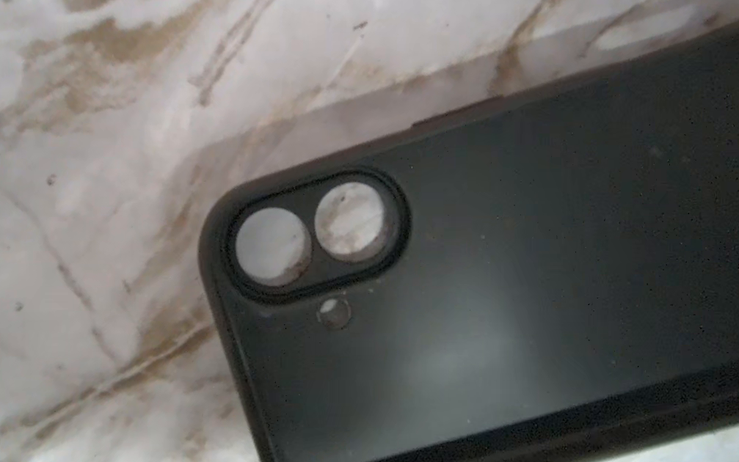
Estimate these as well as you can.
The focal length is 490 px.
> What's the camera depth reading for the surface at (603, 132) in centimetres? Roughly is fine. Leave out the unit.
11
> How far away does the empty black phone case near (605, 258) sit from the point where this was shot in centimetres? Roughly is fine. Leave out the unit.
12
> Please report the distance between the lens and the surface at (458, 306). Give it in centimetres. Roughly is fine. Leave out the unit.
11
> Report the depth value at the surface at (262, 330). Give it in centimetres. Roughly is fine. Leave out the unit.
11
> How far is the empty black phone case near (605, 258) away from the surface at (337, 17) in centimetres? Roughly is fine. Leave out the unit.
7
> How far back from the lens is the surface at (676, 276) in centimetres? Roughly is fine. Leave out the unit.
12
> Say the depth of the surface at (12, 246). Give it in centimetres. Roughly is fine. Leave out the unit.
10
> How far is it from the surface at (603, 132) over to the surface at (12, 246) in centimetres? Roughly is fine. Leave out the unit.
13
